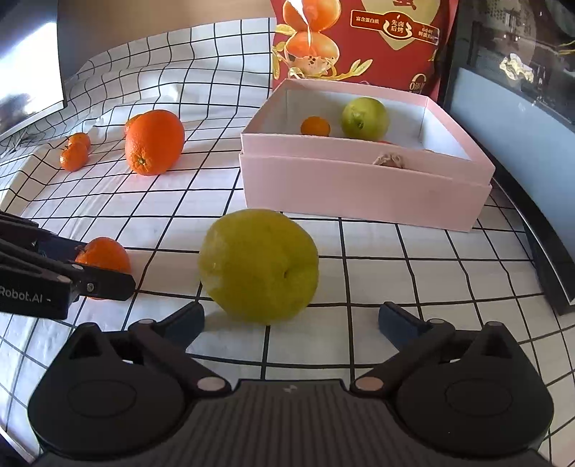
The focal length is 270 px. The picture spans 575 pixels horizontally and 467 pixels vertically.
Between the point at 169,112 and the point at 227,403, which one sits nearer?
the point at 227,403

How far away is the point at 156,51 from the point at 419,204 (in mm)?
515

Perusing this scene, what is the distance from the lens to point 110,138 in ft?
1.19

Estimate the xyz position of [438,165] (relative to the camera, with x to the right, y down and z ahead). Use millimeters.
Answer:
(105, -55, 165)

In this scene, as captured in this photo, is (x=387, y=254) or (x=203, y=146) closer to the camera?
(x=387, y=254)

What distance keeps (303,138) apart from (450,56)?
0.33m

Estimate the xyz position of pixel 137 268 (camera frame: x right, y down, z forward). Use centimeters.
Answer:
(-11.5, 2.0, 17.7)

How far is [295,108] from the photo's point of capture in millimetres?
325

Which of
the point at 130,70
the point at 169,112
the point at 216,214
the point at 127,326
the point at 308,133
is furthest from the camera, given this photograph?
the point at 130,70

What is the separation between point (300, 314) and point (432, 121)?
0.29 m

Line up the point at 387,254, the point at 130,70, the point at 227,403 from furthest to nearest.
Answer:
the point at 130,70
the point at 387,254
the point at 227,403

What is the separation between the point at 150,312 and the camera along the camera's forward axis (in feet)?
0.50

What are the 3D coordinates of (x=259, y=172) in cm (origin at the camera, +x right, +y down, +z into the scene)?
(-2.3, -5.1, 19.2)

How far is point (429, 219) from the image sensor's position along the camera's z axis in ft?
0.65

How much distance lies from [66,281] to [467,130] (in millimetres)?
430

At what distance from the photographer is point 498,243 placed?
19.2cm

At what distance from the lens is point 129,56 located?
14.16 inches

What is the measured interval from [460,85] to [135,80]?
1.739ft

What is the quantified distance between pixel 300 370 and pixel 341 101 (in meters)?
0.32

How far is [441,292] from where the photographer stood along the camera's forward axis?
16.2 centimetres

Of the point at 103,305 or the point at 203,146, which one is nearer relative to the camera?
the point at 103,305

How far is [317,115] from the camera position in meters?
0.33

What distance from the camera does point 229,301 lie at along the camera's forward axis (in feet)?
0.35
